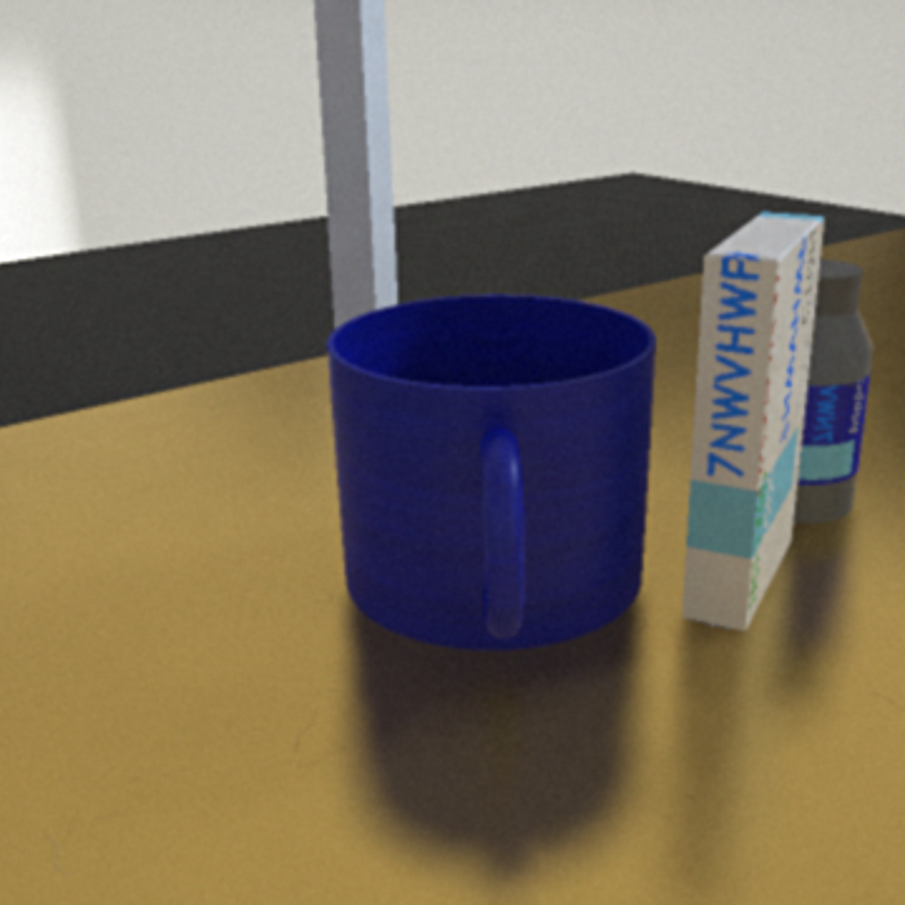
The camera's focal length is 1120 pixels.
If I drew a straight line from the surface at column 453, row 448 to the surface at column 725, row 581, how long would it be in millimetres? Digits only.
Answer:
93
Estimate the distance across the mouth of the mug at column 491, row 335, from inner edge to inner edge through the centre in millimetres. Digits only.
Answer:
96
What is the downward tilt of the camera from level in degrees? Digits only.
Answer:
22
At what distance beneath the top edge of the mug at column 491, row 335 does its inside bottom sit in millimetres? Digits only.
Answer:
76
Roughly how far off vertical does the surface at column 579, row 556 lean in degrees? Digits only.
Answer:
1
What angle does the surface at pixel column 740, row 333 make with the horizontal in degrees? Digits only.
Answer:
90
